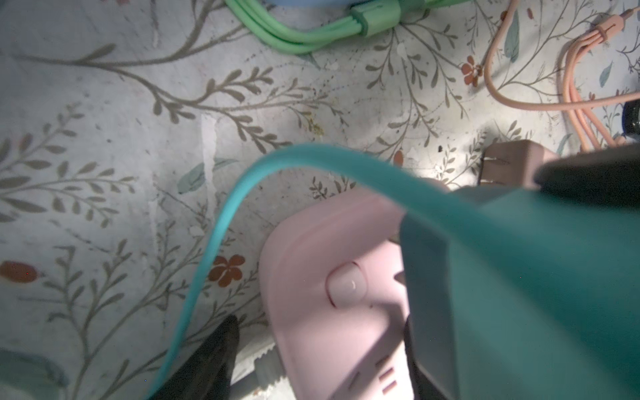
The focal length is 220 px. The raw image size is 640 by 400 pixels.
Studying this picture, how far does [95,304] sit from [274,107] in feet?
0.32

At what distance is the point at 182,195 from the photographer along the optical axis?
0.09 meters

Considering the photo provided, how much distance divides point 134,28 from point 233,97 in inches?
1.44

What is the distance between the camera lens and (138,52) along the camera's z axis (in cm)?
8.0

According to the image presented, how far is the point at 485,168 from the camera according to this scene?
15.2 centimetres

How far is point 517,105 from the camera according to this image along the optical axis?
0.15 m

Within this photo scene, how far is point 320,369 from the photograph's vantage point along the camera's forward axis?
0.08 m

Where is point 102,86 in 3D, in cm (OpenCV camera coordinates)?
(-7.4, -3.6, 7.7)

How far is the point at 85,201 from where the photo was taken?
7.7 centimetres

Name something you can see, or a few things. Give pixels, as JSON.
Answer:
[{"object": "pink socket", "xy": [329, 294]}]

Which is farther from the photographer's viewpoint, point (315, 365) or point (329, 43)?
point (329, 43)

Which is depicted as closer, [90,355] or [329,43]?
[90,355]

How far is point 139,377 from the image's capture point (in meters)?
0.09

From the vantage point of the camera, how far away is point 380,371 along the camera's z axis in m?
0.09

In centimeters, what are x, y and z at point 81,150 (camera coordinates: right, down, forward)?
(-8.1, -1.6, 7.6)

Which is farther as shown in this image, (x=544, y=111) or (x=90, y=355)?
(x=544, y=111)

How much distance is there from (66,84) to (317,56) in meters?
0.09

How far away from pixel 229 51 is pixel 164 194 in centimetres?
5.9
